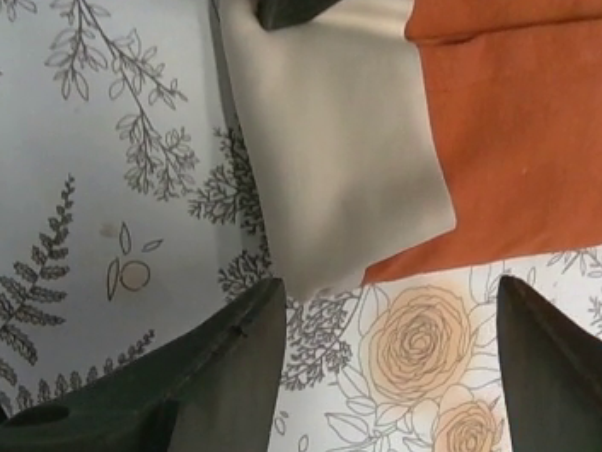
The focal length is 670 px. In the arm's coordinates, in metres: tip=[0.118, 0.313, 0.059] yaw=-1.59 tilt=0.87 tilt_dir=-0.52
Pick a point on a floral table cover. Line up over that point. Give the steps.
Floral table cover: pixel (41, 113)
Going straight down, the gripper lands at: (330, 265)
Error right in the picture ≈ -0.066 m
Error up in the picture ≈ 0.040 m
Picture right, in the arm's axes = (cos(yaw), sin(yaw)) = (cos(-1.59), sin(-1.59)) = (-0.019, -1.000)
Picture up, in the arm's axes = (-sin(yaw), cos(yaw)) = (1.000, -0.019)
Move = error right * picture right + error up * picture up = -0.066 * (-0.019, -1.000) + 0.040 * (1.000, -0.019) = (0.041, 0.065) m
Target = tip + move = (0.118, 0.313) + (0.041, 0.065) = (0.159, 0.378) m
Length of the move = sqrt(0.041^2 + 0.065^2) = 0.077 m
Lined up already (within 0.02 m)? 0.077 >= 0.02, so no
